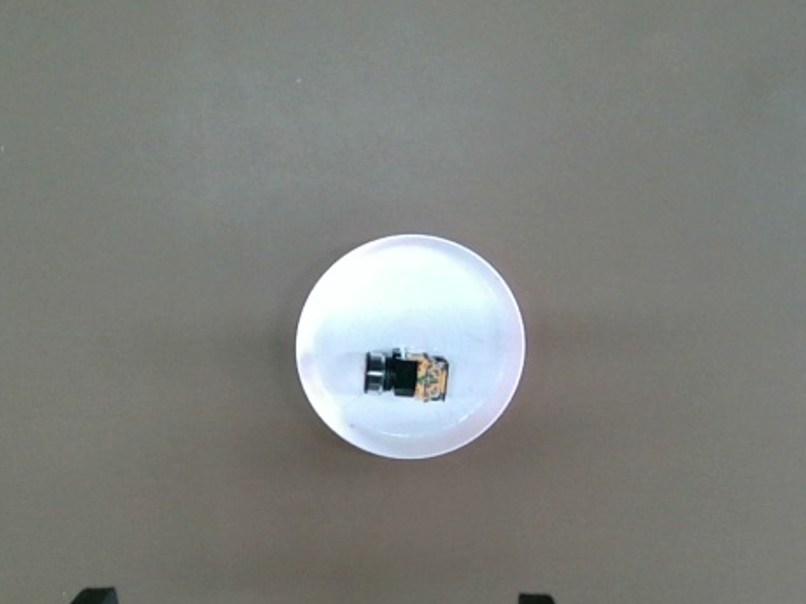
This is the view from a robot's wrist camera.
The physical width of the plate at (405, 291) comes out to nineteen centimetres.
